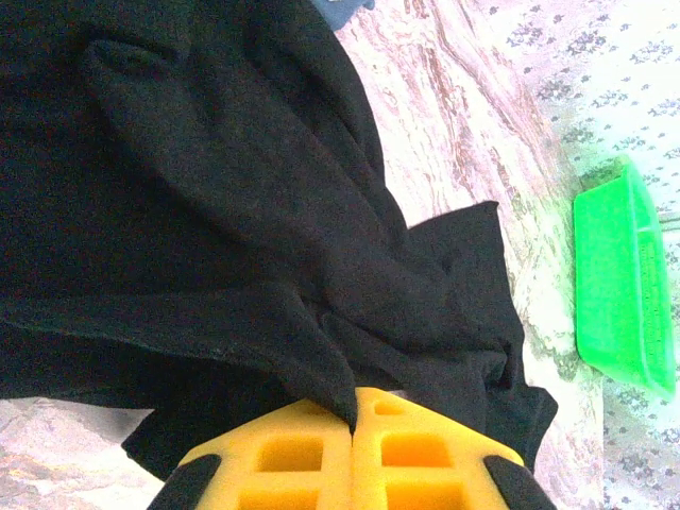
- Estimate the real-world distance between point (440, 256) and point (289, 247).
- 8.3 in
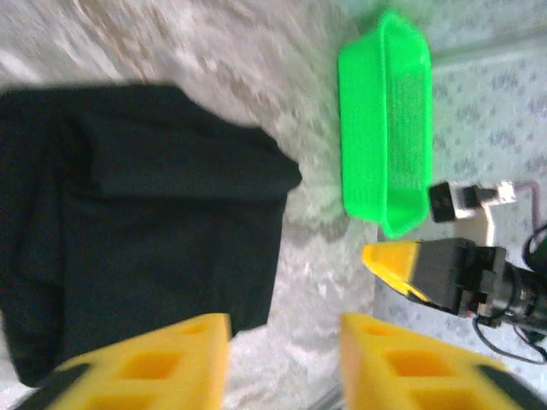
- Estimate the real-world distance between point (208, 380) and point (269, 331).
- 17.0 in
